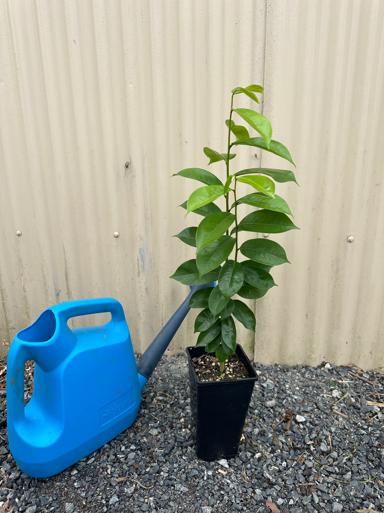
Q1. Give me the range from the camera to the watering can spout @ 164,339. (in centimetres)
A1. about 81 centimetres

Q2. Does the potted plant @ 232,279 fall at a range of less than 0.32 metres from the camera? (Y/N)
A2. N

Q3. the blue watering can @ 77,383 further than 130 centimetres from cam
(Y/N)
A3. N

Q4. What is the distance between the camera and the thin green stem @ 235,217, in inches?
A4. about 23 inches

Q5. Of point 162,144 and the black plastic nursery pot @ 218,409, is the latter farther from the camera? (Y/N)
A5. N

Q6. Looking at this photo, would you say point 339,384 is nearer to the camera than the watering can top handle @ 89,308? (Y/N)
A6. N

